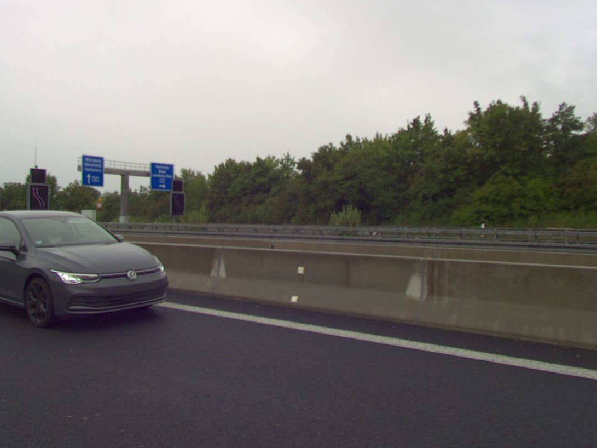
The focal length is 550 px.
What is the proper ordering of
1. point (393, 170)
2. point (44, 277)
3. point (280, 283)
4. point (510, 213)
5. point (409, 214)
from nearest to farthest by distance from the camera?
1. point (44, 277)
2. point (280, 283)
3. point (510, 213)
4. point (409, 214)
5. point (393, 170)

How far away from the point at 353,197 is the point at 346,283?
5295 cm

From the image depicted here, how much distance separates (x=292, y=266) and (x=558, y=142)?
157 feet

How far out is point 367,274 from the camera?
7550 mm

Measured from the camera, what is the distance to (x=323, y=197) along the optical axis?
65031 millimetres

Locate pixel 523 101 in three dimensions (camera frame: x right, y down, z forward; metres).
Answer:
(20.76, -11.16, 53.31)

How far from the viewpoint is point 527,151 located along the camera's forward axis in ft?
166

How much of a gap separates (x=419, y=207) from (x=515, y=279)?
50419 millimetres

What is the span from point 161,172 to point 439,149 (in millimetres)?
34325

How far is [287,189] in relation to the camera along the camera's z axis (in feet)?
244

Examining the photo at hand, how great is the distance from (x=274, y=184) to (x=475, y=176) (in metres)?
30.1

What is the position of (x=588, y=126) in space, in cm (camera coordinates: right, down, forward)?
(2814, -934, 5687)

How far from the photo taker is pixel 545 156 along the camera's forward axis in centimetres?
5054

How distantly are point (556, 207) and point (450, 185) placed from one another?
9.58m

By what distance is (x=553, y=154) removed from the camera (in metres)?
49.6

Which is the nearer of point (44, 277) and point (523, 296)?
point (523, 296)

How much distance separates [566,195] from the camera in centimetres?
4777

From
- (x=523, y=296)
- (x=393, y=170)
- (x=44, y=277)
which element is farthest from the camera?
(x=393, y=170)

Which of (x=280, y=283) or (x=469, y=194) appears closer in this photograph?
(x=280, y=283)

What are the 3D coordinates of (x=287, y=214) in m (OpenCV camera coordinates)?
(-1.64, -1.19, 72.09)

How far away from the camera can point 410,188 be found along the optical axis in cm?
5887

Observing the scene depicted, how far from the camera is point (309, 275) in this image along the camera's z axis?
8026 millimetres

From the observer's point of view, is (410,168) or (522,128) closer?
(522,128)
